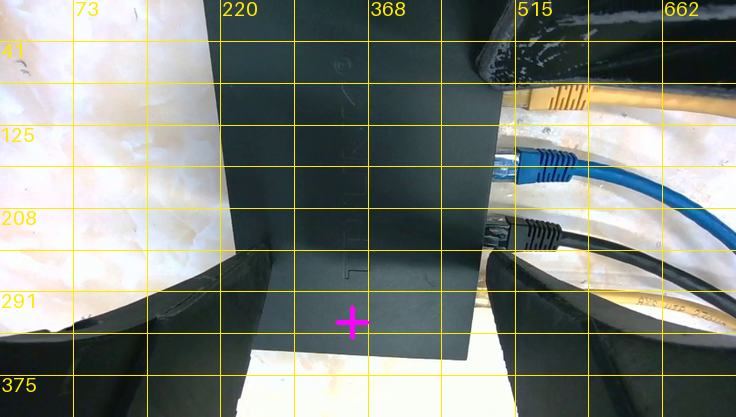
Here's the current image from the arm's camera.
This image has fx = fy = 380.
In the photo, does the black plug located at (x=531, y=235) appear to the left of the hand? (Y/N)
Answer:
N.
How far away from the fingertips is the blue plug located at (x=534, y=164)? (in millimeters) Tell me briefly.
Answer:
My estimate: 71 mm.
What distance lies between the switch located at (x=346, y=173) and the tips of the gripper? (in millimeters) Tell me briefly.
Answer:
Approximately 35 mm.
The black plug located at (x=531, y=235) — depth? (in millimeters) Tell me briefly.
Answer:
Looks like 153 mm.
